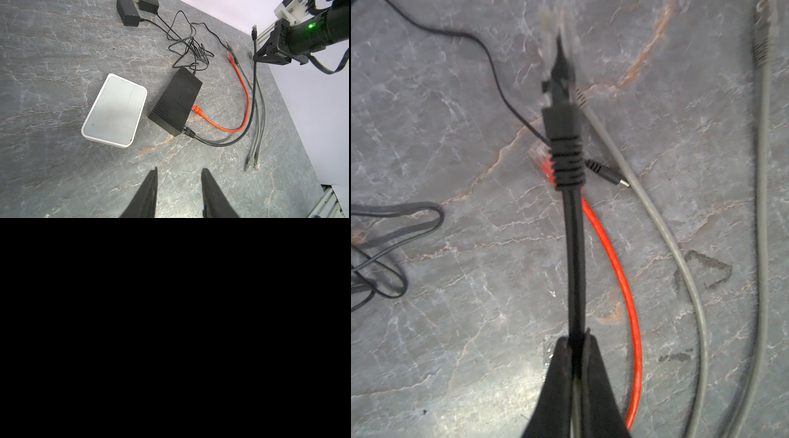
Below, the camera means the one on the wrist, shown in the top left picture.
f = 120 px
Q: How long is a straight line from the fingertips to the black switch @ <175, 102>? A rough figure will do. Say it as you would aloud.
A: seven inches
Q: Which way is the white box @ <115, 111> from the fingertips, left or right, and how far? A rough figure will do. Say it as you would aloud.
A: left: four inches
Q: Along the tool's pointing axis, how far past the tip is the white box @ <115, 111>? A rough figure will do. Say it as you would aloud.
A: four inches
